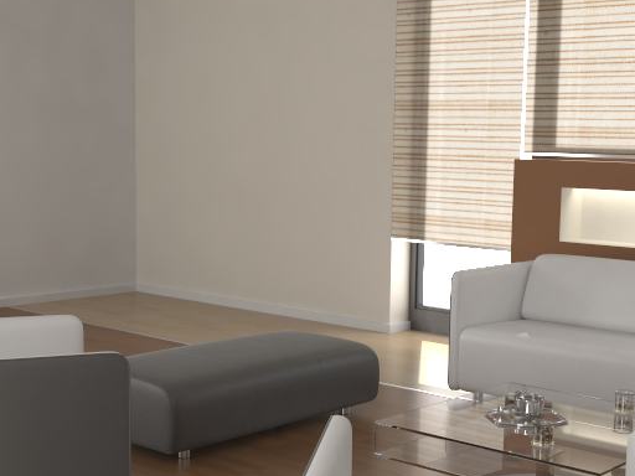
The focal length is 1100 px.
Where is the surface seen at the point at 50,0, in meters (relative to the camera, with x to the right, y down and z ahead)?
(-2.01, -1.78, 8.43)

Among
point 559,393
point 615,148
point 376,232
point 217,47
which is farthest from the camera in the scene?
point 217,47

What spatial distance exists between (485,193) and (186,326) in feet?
7.40

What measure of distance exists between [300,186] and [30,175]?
6.92ft

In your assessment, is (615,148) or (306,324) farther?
(306,324)

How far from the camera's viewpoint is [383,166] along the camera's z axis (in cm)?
737

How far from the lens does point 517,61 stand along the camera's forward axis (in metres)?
6.61

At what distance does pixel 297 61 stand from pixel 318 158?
0.71 meters

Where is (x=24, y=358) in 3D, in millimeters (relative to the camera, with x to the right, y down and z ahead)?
(-854, 353, 3227)

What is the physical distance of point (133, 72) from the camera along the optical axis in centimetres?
905

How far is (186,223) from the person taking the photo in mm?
8751

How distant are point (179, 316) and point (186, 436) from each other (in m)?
3.64

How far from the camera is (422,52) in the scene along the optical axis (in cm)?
708

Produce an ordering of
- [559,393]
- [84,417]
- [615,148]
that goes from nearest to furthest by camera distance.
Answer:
[84,417], [559,393], [615,148]

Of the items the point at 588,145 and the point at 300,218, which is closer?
the point at 588,145

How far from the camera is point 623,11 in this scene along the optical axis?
6128mm

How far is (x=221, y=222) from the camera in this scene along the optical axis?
8475 millimetres

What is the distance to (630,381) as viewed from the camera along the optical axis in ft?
15.8

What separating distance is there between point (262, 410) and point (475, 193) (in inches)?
107

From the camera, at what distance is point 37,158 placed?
27.7ft

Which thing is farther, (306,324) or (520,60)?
(306,324)

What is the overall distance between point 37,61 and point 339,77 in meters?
2.39

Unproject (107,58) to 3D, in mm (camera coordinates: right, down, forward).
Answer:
(-1664, -1417, 8851)
